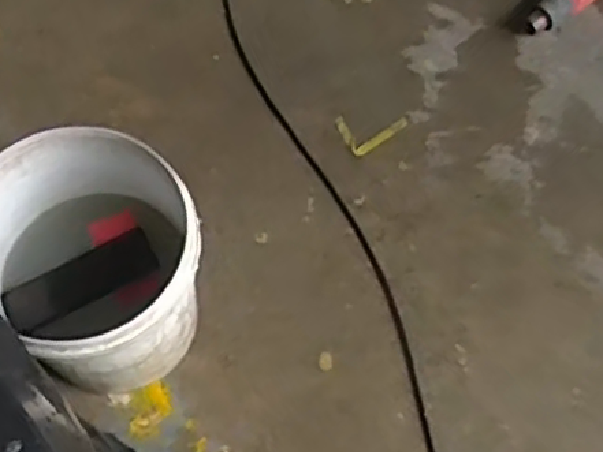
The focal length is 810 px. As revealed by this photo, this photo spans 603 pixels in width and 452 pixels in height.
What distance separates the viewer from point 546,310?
4.893ft

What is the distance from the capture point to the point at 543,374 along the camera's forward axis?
1.449m

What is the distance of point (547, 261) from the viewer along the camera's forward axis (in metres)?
1.535

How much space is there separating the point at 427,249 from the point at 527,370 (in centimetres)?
28.0

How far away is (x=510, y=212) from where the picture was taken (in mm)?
1569

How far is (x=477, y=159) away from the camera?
5.165ft

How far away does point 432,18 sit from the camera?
1.764m

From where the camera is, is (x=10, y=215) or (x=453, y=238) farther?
(x=453, y=238)

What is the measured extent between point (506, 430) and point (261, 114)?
755 millimetres

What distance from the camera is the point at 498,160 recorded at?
1598 mm

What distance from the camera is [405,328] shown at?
144.6cm

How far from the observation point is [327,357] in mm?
1387

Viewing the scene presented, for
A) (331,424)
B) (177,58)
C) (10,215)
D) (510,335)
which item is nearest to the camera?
(10,215)

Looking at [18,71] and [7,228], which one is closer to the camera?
[7,228]

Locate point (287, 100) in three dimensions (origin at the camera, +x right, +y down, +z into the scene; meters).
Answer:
(-0.027, -0.250, 1.618)

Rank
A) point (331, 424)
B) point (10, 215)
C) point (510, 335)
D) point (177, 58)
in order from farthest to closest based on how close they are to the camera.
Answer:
point (177, 58) → point (510, 335) → point (331, 424) → point (10, 215)

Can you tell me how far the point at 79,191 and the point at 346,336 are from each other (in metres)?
0.524

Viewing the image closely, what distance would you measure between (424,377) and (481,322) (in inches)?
5.94

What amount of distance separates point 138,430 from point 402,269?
21.43 inches

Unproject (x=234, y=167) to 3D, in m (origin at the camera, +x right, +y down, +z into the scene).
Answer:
(-0.128, -0.112, 1.554)

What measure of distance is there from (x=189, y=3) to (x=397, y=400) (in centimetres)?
95.4

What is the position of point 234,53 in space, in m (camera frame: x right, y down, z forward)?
(-0.139, -0.357, 1.688)

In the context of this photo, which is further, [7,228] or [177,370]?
[177,370]
